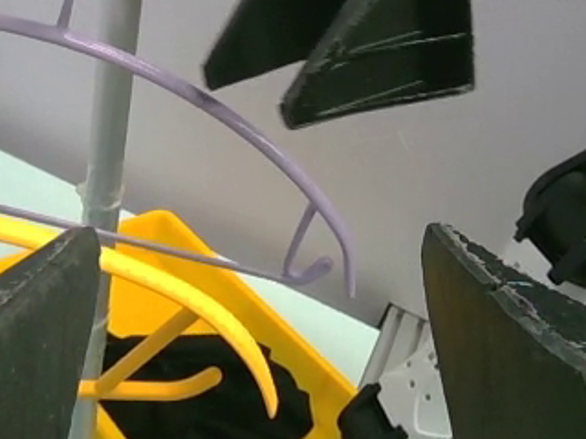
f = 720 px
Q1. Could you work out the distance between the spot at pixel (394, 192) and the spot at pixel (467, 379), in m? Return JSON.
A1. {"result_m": 0.780}

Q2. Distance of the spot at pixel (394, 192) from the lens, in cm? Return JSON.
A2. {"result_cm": 89.5}

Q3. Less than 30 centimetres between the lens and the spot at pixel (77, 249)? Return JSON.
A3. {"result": true}

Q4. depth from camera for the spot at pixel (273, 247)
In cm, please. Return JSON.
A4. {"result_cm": 99.6}

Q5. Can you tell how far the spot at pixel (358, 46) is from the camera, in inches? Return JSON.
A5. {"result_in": 11.1}

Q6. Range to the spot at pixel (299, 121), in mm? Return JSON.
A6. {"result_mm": 284}

